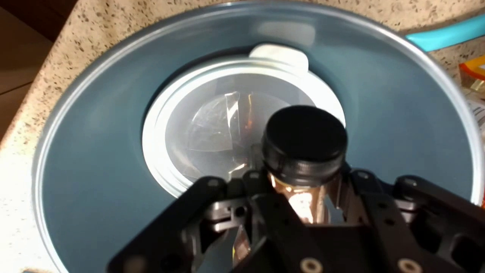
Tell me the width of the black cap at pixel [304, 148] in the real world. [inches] 1.5 inches
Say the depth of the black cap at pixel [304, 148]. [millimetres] 128 millimetres
